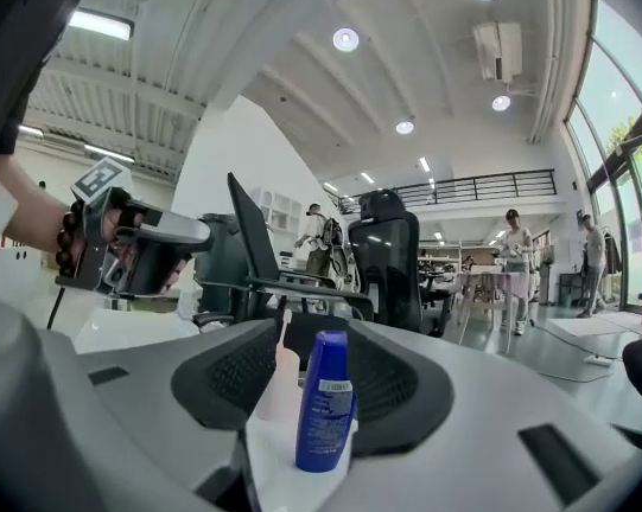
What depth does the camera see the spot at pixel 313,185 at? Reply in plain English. The spot at pixel 313,185 appears at a camera distance of 4.00 m.
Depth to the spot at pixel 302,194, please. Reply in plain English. The photo places the spot at pixel 302,194 at a depth of 3.65 m.
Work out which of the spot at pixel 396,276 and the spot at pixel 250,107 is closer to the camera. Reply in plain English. For the spot at pixel 396,276 versus the spot at pixel 250,107, closer to the camera is the spot at pixel 396,276.
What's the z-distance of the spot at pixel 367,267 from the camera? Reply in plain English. Looking through the camera, the spot at pixel 367,267 is about 1.06 m away.
